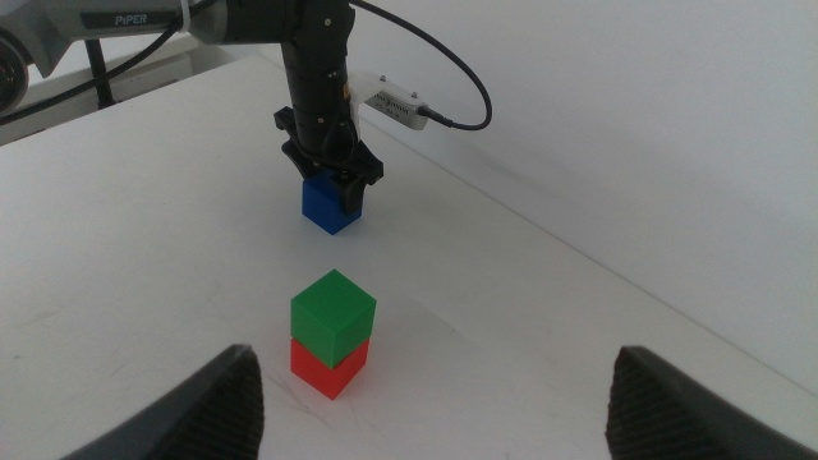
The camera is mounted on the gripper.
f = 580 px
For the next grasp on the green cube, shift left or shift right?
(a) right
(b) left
b
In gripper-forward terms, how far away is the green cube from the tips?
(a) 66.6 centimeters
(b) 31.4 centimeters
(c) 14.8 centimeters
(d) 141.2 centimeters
b
